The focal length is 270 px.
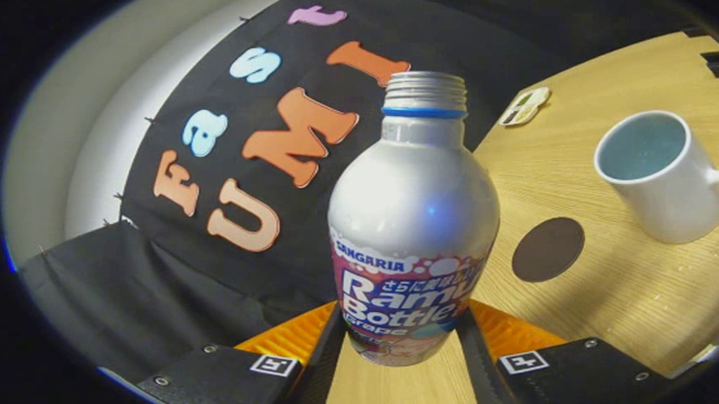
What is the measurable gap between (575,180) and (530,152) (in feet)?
0.419

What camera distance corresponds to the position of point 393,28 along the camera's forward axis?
2.041 ft

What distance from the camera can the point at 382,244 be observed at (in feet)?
0.267

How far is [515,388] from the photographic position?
0.159 ft

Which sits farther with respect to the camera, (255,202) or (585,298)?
(255,202)

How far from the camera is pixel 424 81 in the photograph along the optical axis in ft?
0.247

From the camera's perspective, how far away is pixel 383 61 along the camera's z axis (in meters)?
0.644

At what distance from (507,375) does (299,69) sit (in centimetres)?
81.4

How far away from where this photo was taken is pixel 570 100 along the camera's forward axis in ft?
0.895

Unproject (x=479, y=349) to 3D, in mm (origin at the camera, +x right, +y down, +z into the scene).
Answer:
(43, 64, 81)

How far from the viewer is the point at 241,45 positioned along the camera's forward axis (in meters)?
0.685

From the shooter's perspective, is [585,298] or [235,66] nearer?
[585,298]

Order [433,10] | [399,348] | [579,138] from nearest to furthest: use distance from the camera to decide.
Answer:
[399,348]
[579,138]
[433,10]

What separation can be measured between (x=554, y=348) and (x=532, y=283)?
15.1cm

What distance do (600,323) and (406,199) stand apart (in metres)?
0.161

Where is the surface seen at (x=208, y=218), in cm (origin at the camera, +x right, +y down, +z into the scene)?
(-49.0, 5.7, 79.3)

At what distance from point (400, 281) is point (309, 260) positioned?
0.737m

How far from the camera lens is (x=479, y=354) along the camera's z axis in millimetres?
79

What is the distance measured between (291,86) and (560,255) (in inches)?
29.39

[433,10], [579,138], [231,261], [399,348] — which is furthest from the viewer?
[231,261]

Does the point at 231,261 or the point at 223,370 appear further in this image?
the point at 231,261

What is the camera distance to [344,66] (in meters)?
0.662

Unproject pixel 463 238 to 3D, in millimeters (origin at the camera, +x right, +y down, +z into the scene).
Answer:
(31, 13, 78)
